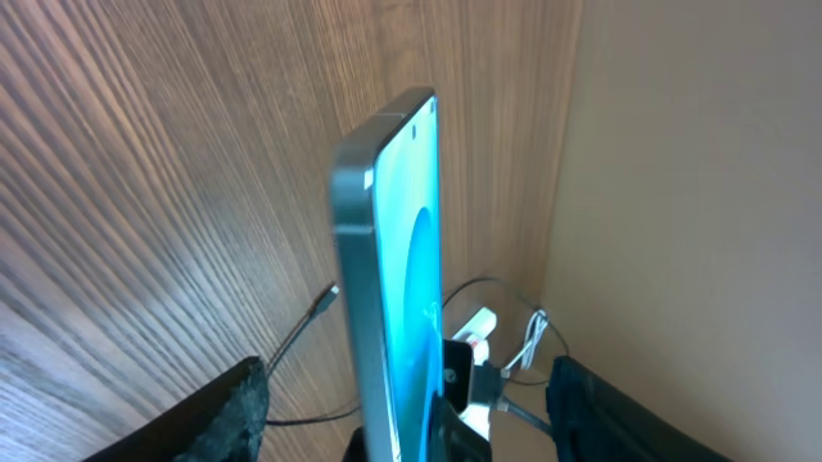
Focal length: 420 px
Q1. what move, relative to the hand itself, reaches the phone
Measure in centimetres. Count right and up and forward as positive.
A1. -0.4, 4.7, -0.3

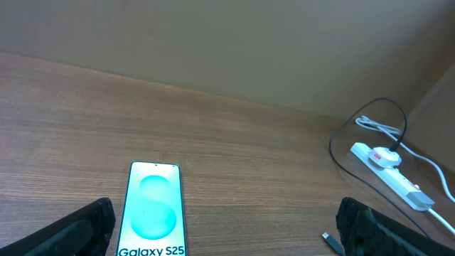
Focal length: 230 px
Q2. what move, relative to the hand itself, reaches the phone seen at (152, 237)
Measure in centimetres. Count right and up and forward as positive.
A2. -8.0, -14.0, 9.8

